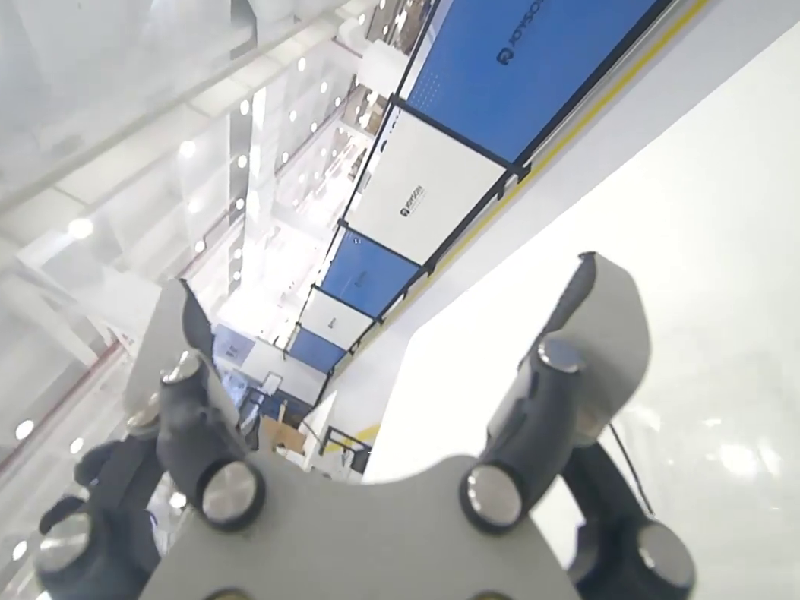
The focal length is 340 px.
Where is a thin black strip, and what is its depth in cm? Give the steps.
Pixel: (396, 101)
Opposite edges: (391, 98), (517, 172)
Apparent span = sqrt((517 - 391)^2 + (172 - 98)^2) = 146 px
True span: about 104.1 cm
Depth = focal length * true span / apparent span = 340 * 104.1 / 146 = 242.4 cm
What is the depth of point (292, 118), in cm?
869.0
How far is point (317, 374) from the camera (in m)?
5.11
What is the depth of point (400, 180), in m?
2.84
